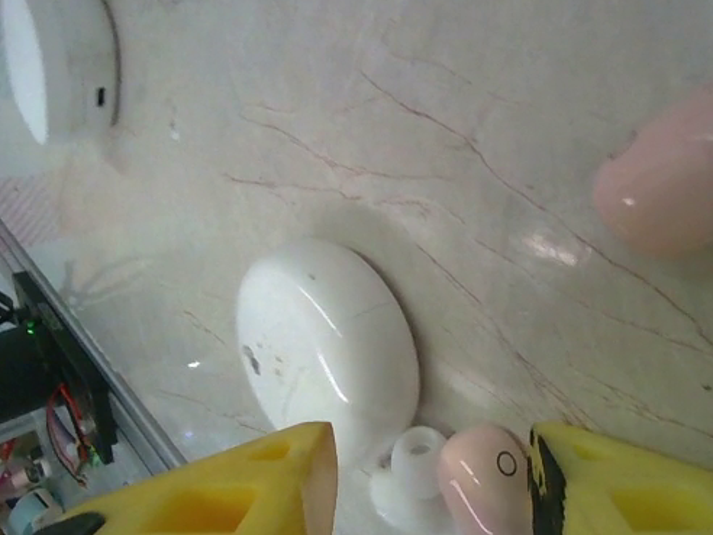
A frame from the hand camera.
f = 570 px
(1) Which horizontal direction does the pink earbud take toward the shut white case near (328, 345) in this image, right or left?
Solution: left
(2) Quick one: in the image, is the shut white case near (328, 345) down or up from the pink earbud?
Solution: up
